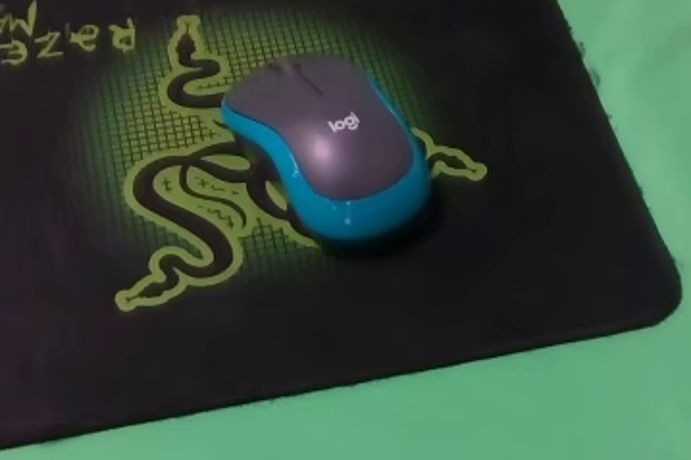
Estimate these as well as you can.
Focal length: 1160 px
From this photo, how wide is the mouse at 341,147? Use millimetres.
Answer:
50 millimeters
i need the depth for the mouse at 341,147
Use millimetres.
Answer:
416 millimeters
